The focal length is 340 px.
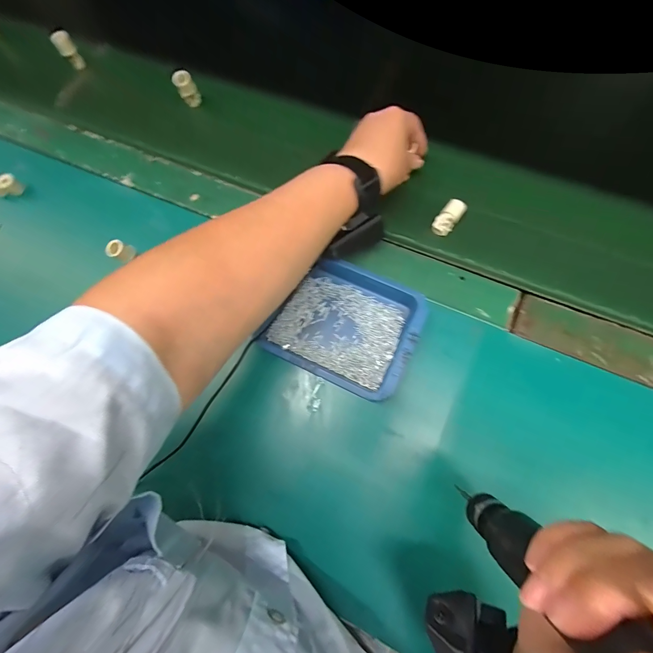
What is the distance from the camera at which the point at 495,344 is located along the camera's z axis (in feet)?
1.140

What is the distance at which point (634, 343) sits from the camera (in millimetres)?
340

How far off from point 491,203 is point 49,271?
2.477 ft

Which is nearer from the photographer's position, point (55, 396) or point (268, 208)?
point (55, 396)

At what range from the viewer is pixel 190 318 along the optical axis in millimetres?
214

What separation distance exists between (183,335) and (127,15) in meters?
0.977

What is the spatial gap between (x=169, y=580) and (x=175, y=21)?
116.9cm

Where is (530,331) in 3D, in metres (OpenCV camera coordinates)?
(0.209, 0.005, 0.348)

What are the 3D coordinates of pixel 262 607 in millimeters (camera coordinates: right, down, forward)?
(-39, 173, 209)

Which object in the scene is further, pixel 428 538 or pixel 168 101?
pixel 168 101

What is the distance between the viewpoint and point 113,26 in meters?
0.748

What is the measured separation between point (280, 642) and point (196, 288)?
0.213 metres

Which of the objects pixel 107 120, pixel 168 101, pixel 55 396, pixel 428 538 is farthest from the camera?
pixel 168 101

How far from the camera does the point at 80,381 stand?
16.1cm

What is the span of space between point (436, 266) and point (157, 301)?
0.288 metres

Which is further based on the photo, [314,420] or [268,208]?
[314,420]

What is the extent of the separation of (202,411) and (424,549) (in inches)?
9.88

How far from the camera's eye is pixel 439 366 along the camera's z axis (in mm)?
356

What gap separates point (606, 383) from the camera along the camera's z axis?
0.339 m

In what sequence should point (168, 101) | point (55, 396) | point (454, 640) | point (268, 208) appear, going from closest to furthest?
point (55, 396) → point (454, 640) → point (268, 208) → point (168, 101)

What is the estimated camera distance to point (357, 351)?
1.152ft

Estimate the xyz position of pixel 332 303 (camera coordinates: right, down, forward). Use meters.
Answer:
(0.006, -0.025, 0.368)

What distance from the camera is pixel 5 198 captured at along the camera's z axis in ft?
1.421
